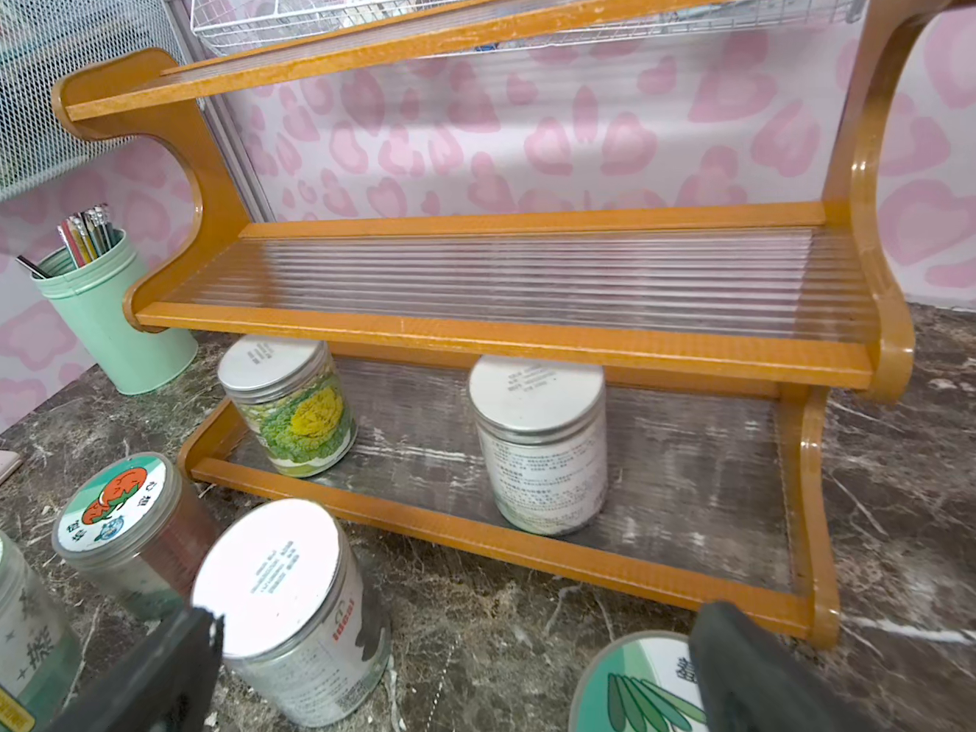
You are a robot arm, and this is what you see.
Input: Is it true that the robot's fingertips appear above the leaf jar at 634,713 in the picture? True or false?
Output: True.
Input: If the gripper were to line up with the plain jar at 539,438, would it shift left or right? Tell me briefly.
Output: Right, that's it.
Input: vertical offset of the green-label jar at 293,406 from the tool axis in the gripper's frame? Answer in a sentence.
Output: It's 0.119 metres down.
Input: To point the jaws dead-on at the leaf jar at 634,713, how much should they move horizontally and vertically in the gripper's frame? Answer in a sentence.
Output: Shift 0.075 metres right and 0.125 metres down.
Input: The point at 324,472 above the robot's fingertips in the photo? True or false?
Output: True.
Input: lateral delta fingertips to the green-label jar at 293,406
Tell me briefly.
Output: Roughly 0.123 metres left.
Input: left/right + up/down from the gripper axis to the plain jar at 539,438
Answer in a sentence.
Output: Go 0.051 metres right and 0.081 metres down.
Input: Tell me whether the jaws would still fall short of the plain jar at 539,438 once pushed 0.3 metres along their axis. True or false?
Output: False
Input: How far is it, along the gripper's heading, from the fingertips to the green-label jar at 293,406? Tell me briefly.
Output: Roughly 0.264 metres.
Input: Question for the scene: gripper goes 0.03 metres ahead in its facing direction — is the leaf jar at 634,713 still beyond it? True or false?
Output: True
